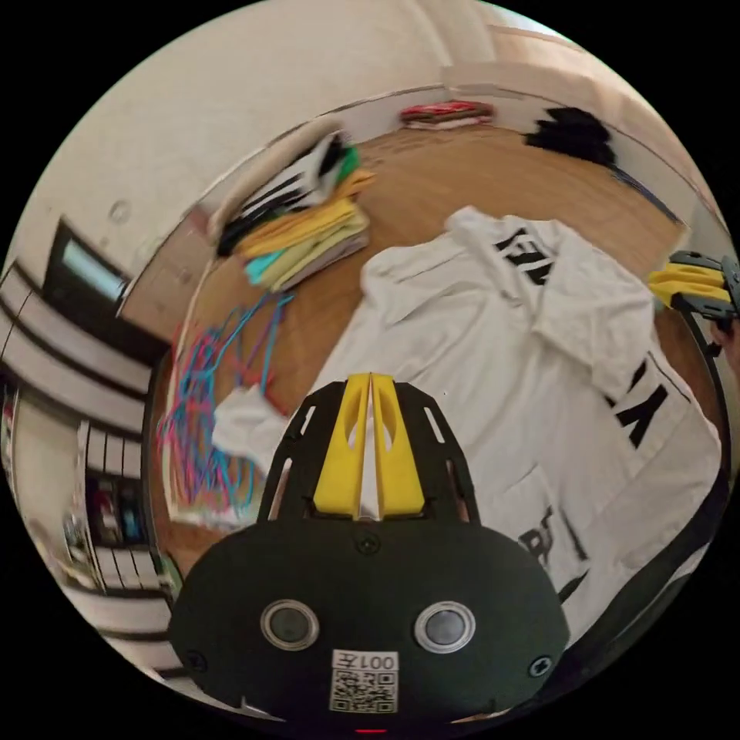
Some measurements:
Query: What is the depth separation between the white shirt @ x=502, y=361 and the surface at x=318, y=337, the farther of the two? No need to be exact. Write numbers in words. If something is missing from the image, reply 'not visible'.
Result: One hundred twenty-six millimetres.
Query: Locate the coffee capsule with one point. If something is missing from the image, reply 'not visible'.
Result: not visible
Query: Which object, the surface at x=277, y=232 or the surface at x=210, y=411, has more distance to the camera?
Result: The surface at x=210, y=411.
